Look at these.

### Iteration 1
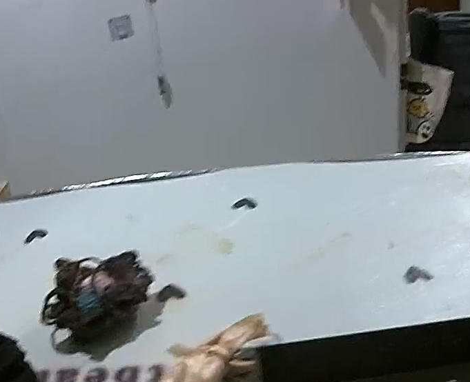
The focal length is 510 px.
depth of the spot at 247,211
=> Approx. 58.9 cm
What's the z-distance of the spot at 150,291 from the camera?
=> Approx. 47.6 cm
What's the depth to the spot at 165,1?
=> Approx. 114.5 cm
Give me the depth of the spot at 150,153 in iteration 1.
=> Approx. 131.0 cm

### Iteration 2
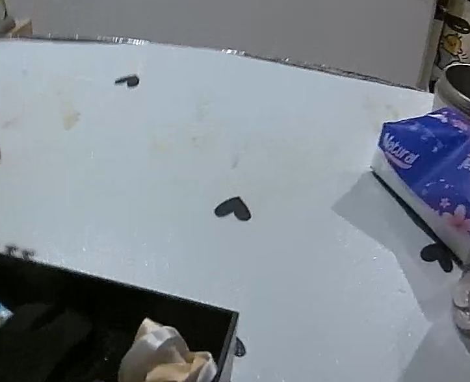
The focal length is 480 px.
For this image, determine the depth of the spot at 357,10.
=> Approx. 104.5 cm
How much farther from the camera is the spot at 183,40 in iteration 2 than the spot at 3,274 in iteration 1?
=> 68.0 cm

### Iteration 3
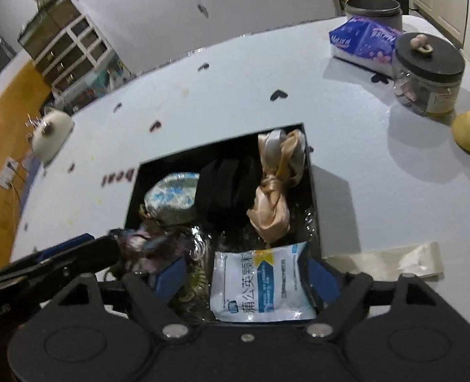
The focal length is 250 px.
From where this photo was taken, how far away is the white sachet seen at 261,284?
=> Approx. 19.7 cm
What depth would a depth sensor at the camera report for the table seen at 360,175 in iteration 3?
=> Approx. 24.0 cm
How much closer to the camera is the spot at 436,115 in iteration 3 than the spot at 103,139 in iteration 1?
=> 107.1 cm
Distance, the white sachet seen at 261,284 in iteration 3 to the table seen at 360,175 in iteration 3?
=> Approx. 15.4 cm
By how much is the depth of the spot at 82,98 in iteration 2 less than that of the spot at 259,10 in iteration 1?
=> 67.8 cm
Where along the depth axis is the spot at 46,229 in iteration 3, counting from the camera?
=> Approx. 46.1 cm
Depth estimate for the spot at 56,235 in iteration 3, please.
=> Approx. 42.8 cm
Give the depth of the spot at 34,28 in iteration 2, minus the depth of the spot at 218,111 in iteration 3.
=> 90.0 cm
